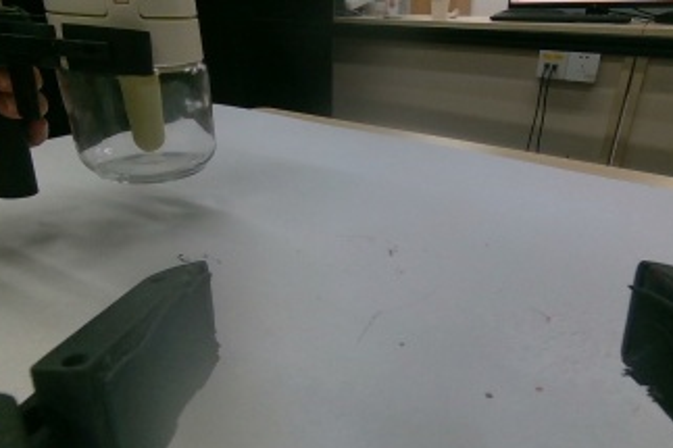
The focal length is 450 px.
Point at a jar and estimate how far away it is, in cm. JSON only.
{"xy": [138, 98], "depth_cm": 26.1}
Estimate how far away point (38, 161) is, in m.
0.44
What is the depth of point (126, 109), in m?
0.26
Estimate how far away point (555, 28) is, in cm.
128.1
